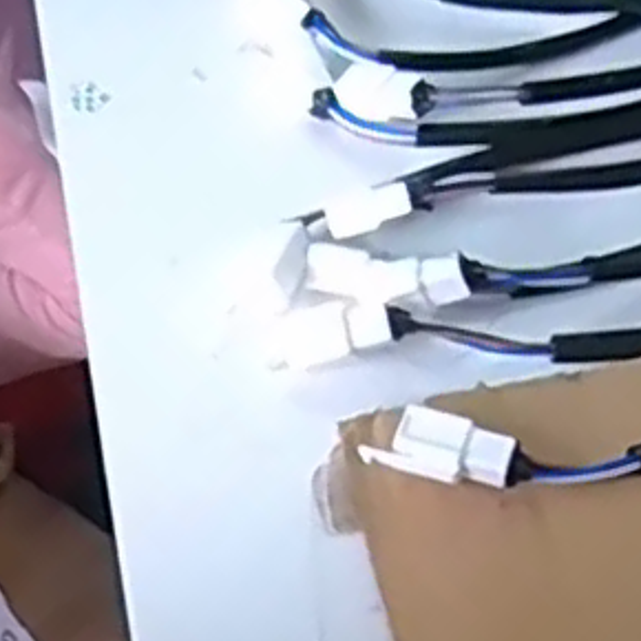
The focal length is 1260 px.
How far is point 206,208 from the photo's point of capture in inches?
16.21

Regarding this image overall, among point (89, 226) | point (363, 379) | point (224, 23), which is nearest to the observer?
point (363, 379)

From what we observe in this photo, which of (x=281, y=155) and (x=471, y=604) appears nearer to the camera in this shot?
(x=471, y=604)

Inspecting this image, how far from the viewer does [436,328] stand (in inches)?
14.13

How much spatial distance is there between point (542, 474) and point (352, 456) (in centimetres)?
5.0

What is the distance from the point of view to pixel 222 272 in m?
0.394

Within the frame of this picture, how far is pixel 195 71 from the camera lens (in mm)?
457

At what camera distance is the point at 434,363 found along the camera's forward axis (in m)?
0.358

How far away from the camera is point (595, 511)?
32.9 centimetres

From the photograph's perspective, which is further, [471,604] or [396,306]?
[396,306]

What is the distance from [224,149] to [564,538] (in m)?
0.182

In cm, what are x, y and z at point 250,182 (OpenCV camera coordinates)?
(-2.3, -4.6, 41.9)

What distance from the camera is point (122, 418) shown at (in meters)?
0.357

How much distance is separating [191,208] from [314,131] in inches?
2.13

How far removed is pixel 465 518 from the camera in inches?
12.98

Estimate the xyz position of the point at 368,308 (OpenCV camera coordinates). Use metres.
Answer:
(0.013, -0.003, 0.357)

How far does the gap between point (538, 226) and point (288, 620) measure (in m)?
0.152

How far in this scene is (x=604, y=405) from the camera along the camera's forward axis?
0.351m

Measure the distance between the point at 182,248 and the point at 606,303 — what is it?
0.433 ft

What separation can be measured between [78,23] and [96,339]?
155mm

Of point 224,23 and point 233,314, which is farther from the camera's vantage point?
point 224,23

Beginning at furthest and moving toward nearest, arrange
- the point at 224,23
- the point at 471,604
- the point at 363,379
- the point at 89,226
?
the point at 224,23 → the point at 89,226 → the point at 363,379 → the point at 471,604

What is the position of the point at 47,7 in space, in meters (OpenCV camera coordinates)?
(-0.105, -0.120, 0.483)
